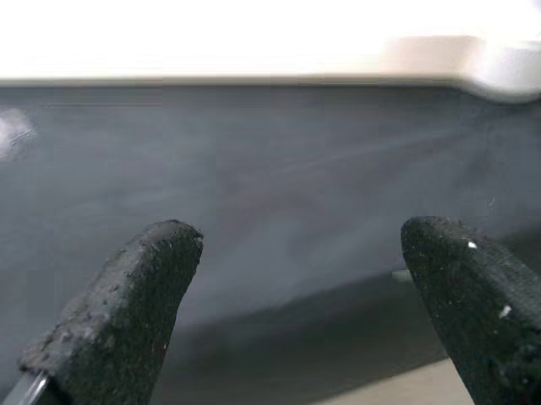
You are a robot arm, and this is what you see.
* **depth at point (x=147, y=258) (centimetres):** 7
* **point (x=173, y=278) distance from lens (centimetres):** 8
* **point (x=134, y=249) depth (from camera) (centimetres):** 8
* **point (x=403, y=250) z distance from camera (centimetres):** 11
* **point (x=129, y=337) distance from viewpoint (centimetres):** 6
* **point (x=128, y=296) range from camera (centimetres):** 6
